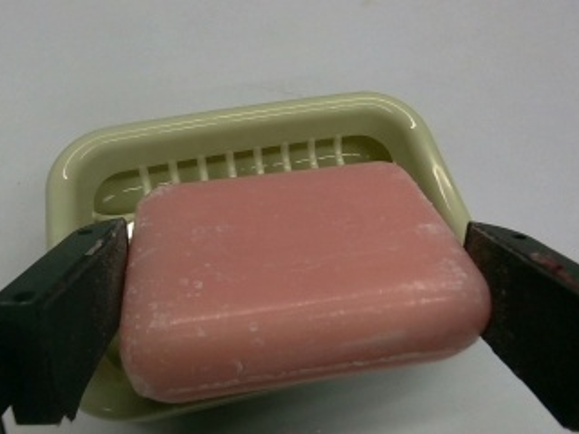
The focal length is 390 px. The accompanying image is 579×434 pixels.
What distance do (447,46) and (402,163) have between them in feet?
0.325

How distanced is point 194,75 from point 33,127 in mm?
70

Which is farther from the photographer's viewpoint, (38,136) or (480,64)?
(480,64)

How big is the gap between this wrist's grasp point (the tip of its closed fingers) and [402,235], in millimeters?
41

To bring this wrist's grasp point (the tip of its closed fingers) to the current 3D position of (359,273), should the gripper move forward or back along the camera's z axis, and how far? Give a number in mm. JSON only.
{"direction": "back", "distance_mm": 41}

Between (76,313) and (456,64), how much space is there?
19.7 centimetres

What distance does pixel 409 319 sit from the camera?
0.069 meters

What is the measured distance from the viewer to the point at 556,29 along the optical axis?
0.705 feet

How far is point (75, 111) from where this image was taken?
0.511ft

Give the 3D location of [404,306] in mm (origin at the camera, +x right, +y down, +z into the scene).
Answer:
(20, 15, 70)

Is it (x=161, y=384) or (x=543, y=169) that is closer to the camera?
(x=161, y=384)

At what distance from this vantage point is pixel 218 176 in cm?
13.6

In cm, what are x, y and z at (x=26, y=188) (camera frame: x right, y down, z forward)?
(-9.9, -1.1, 13.9)

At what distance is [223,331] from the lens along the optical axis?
2.54 inches

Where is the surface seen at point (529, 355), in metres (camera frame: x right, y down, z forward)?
(0.044, 0.026, 0.076)

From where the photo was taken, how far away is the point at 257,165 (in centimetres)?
13.8

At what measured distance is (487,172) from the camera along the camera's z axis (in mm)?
171

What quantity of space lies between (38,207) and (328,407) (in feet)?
0.404

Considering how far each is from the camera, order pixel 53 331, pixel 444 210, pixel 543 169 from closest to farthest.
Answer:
pixel 53 331
pixel 444 210
pixel 543 169

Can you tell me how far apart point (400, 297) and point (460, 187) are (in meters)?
0.112

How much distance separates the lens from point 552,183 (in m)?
0.173

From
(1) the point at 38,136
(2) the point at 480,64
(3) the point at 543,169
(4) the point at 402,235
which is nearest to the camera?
(4) the point at 402,235

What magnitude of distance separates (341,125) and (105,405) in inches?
4.33

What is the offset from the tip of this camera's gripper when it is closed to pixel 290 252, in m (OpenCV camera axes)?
(0.001, -0.001, -0.038)

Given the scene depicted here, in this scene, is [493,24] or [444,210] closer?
[444,210]

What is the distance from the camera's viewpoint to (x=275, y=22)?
0.192 m

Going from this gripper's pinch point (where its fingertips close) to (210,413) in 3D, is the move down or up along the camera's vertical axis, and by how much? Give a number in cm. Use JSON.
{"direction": "down", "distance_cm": 5.3}
